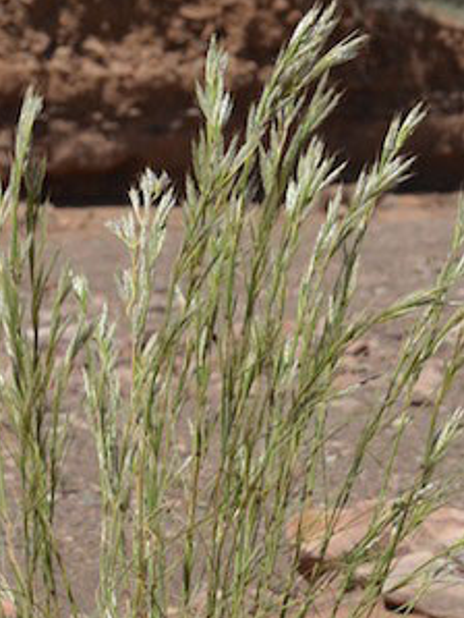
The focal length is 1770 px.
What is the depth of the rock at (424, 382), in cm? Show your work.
Opposite edges: (436, 363), (420, 406)
Real size ~ 14.8 cm
Size in the image = sqrt((436 - 420)**2 + (406 - 363)**2) = 46 px
Depth = focal length * real size / size in the image = 1770 * 14.8 / 46 = 569.5 cm
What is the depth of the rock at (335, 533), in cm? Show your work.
Opposite edges: (289, 525), (372, 525)
Real size ~ 18.1 cm
Size in the image = 372 - 289 = 83 px
Depth = focal length * real size / size in the image = 1770 * 18.1 / 83 = 386.0 cm
